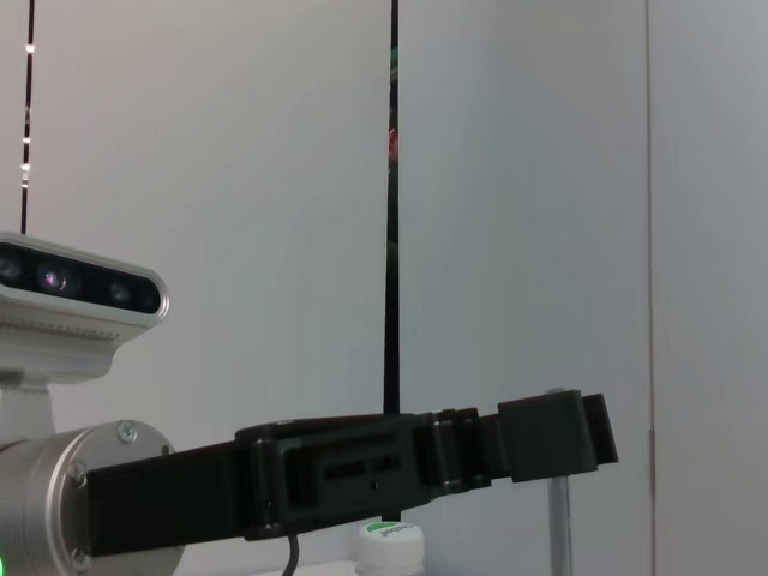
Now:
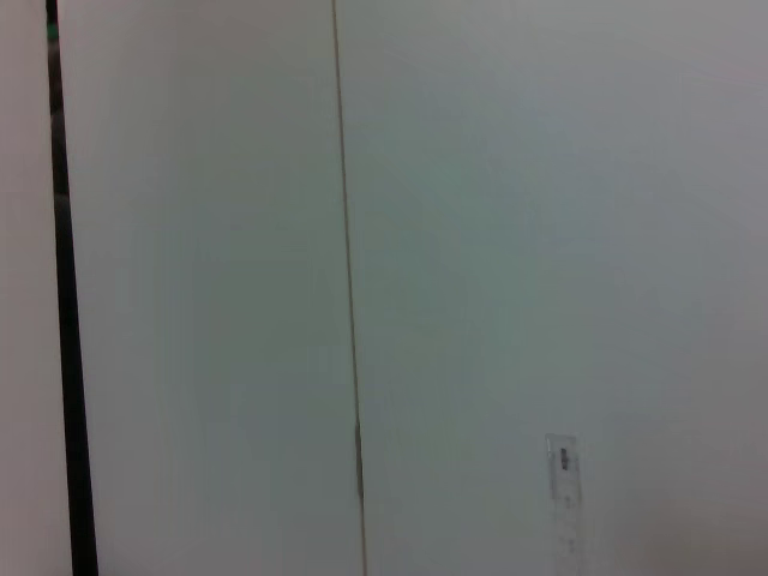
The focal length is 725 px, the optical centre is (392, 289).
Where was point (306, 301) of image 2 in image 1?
[607, 323]
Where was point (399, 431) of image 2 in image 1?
[692, 437]
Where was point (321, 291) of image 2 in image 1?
[621, 314]
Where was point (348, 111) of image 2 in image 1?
[656, 164]
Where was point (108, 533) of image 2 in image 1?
[413, 511]
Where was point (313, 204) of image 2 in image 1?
[618, 242]
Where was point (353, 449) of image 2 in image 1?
[646, 450]
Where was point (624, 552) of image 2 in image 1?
out of view
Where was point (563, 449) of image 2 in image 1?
out of view
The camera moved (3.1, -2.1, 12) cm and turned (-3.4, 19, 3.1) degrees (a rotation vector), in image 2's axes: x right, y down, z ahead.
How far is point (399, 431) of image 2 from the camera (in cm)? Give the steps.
In image 1: (692, 437)
Lens distortion: small
Corrected for the turn = (692, 437) rotated by (3.4, -19, -3.1) degrees = (440, 374)
Shift in y = 374 - 431 = -57 px
Pixels from centre = 374 - 289 = 85 px
Depth = (focal length * move down - pixels from centre * move ahead) / shift = (725 * (-2.1) - 85 * 12) / (-57) = (-1522.5 - 1020) / (-57) = -2542.5 / (-57) = 44.6 cm
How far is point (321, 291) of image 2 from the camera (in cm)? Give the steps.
In image 1: (621, 314)
Lens distortion: small
Corrected for the turn = (621, 314) rotated by (3.4, -19, -3.1) degrees = (373, 265)
Shift in x = 373 - 321 = 52 px
Pixels from centre = 373 - 392 = -19 px
Depth = (focal length * move right - pixels from centre * move ahead) / shift = (725 * 3.1 - (-19) * 12) / 52 = (2247.5 - (-228)) / 52 = 2475.5 / 52 = 47.6 cm
